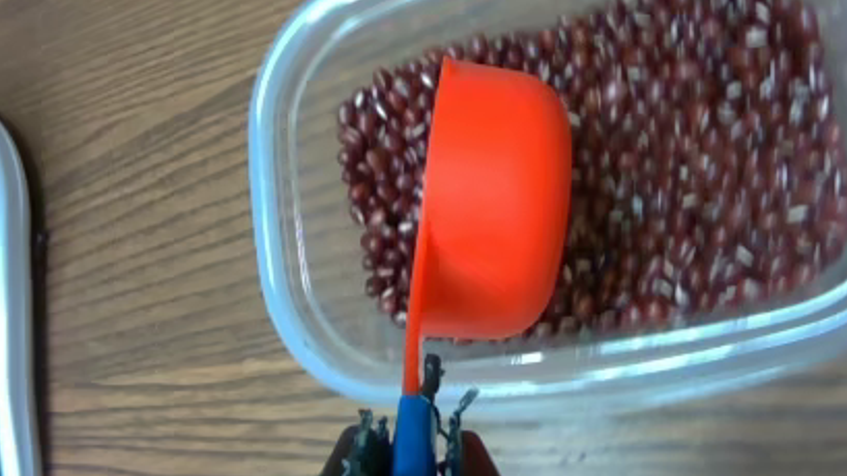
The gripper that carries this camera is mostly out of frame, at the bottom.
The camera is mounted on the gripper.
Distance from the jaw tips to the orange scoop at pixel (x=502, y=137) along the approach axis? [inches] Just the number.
2.2
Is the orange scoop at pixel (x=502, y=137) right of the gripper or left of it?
right
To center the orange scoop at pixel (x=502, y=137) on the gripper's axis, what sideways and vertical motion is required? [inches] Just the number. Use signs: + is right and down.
0.5, -1.2
